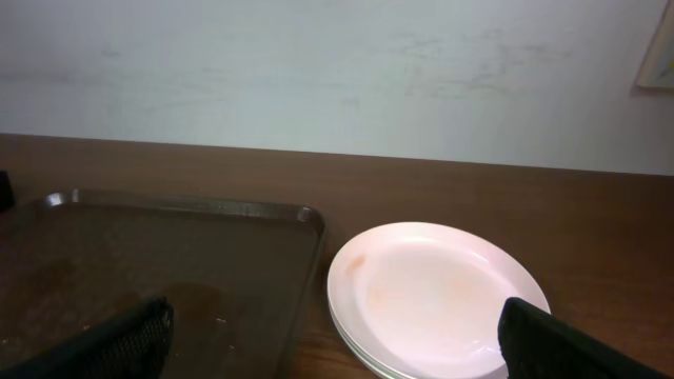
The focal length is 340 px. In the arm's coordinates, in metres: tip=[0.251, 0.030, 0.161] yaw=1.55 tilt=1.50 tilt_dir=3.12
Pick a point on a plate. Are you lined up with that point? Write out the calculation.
Plate: pixel (424, 280)
Spot straight below the gripper: below the image
Gap right in the image ≈ 0.085 m
Gap up in the image ≈ 0.185 m
Image right, in the arm's axes = (cos(yaw), sin(yaw)) = (cos(1.55), sin(1.55)) = (0.021, 1.000)
Image up, in the arm's axes = (-sin(yaw), cos(yaw)) = (-1.000, 0.021)
Move = gap right × image right + gap up × image up = 0.085 × (0.021, 1.000) + 0.185 × (-1.000, 0.021) = (-0.183, 0.089) m
Goal = tip + move = (0.251, 0.030) + (-0.183, 0.089) = (0.068, 0.119) m
Distance to move = √((-0.183)² + 0.089²) = 0.203 m
Lined up (within 0.02 m)? 0.203 ≥ 0.02, so no
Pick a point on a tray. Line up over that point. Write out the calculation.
Tray: pixel (103, 248)
Spot straight below the gripper: below the image
Gap right in the image ≈ -0.270 m
Gap up in the image ≈ 0.242 m
Image right, in the arm's axes = (cos(yaw), sin(yaw)) = (cos(1.55), sin(1.55)) = (0.021, 1.000)
Image up, in the arm's axes = (-sin(yaw), cos(yaw)) = (-1.000, 0.021)
Move = gap right × image right + gap up × image up = -0.270 × (0.021, 1.000) + 0.242 × (-1.000, 0.021) = (-0.248, -0.265) m
Goal = tip + move = (0.251, 0.030) + (-0.248, -0.265) = (0.003, -0.235) m
Distance to move = √((-0.248)² + (-0.265)²) = 0.363 m
Lined up to begin with (within 0.02 m)? 0.363 ≥ 0.02, so no
